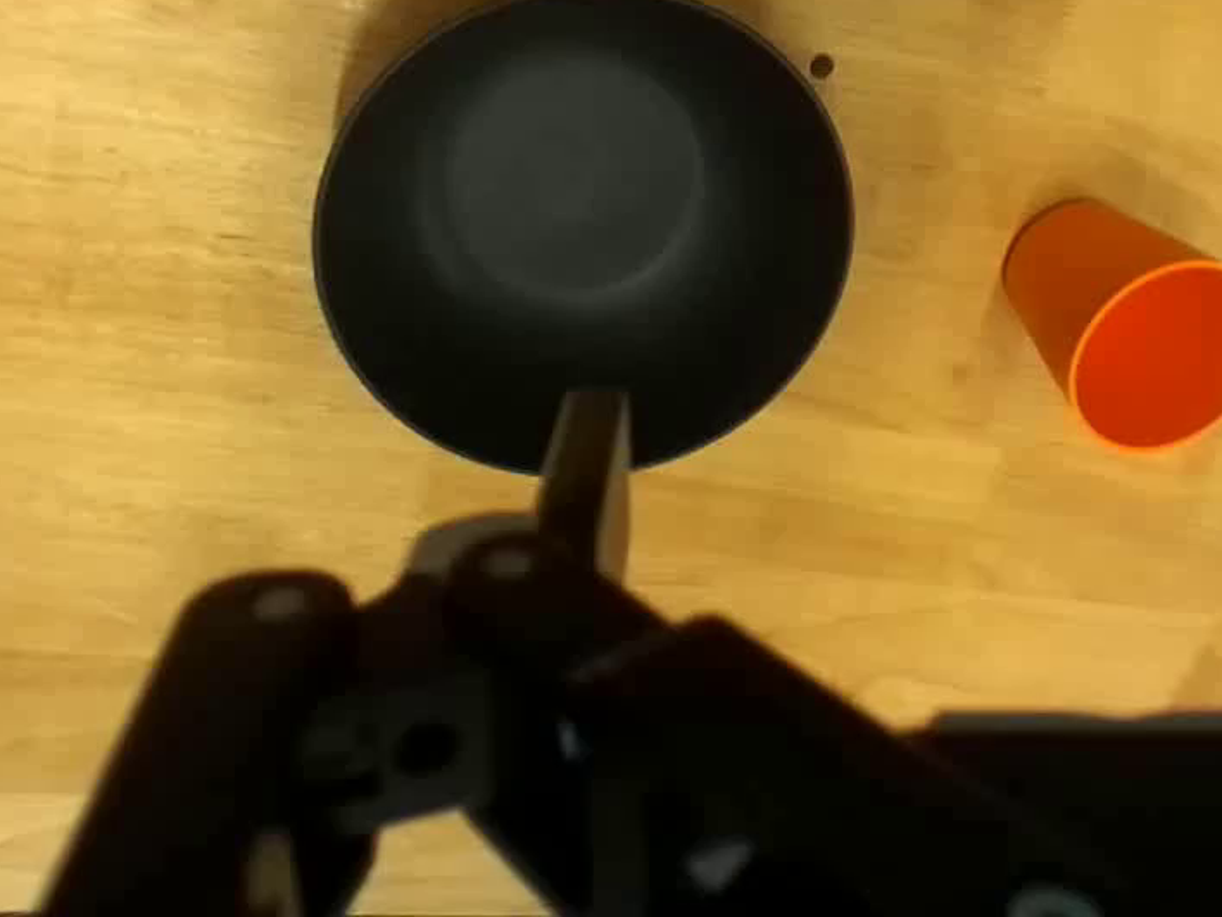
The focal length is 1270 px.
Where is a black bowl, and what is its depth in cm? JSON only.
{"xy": [577, 194], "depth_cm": 46.5}
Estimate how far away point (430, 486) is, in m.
0.513
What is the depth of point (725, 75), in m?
0.428
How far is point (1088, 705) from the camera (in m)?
0.652
